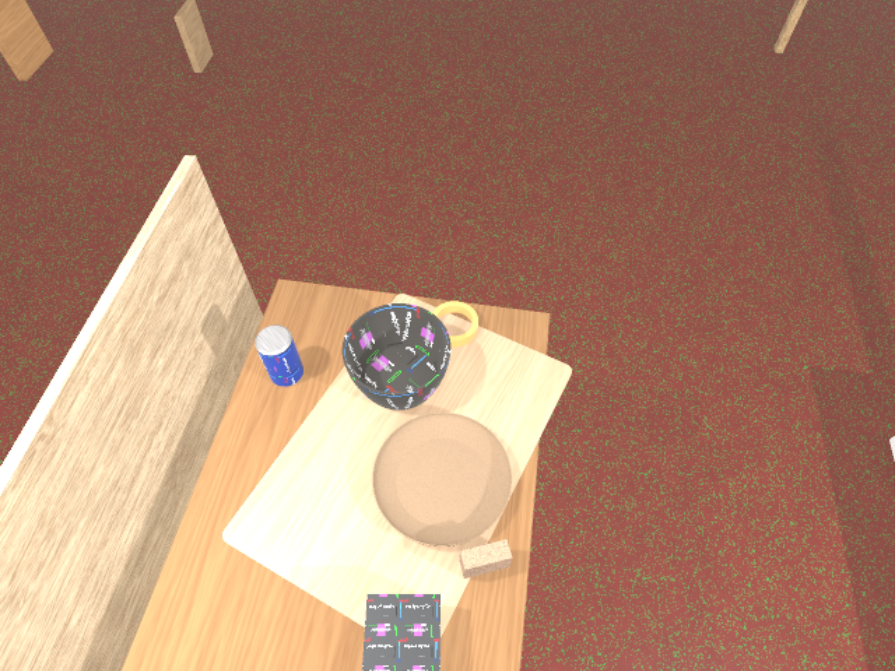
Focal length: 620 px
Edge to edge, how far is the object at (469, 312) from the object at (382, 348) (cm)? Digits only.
2.6

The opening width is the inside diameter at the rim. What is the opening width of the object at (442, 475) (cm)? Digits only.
23.8

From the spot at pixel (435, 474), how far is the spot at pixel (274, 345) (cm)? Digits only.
36.7

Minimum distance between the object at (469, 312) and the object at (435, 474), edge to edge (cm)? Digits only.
16.2

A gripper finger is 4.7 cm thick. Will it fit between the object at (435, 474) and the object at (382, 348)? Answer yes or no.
no

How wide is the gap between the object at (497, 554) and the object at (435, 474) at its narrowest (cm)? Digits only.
1.8

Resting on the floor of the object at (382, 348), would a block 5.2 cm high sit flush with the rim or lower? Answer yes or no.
yes

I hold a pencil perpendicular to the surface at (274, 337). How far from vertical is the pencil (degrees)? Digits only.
0

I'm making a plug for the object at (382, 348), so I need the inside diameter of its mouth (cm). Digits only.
18.8

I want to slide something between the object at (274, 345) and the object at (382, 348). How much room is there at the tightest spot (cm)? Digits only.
9.2

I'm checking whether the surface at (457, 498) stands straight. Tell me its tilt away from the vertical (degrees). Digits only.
90

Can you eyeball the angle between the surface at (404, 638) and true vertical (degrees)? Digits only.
90

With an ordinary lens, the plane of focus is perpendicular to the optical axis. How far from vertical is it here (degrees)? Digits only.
56

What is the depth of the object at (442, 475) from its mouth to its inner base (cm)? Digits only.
2.5

